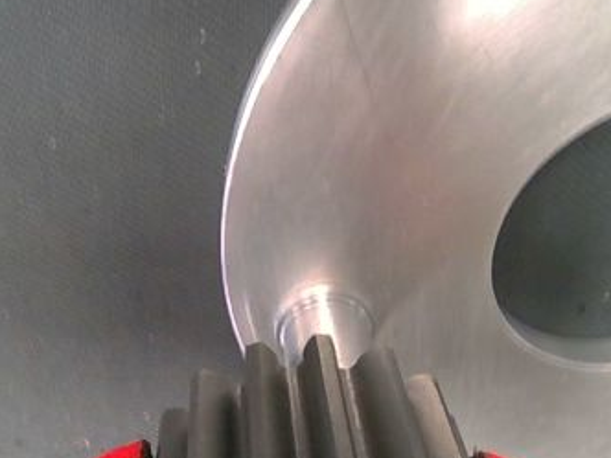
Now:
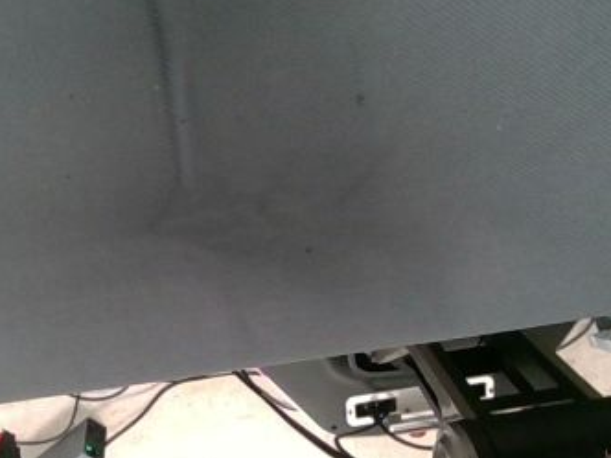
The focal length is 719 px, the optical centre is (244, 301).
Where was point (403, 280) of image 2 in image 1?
out of view
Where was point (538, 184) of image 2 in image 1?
out of view
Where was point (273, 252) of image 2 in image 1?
out of view
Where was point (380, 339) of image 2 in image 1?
out of view
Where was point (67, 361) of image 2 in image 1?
out of view
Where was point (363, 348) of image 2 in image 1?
out of view
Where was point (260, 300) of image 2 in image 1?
out of view
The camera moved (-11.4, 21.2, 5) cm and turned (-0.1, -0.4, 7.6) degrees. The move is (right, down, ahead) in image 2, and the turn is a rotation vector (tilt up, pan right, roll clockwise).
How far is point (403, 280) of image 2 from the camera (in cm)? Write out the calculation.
Match in image 1: out of view, so can't triangulate
Depth: about 21.4 cm
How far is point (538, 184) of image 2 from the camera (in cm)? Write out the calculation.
Match in image 1: out of view, so can't triangulate
Depth: about 20.0 cm
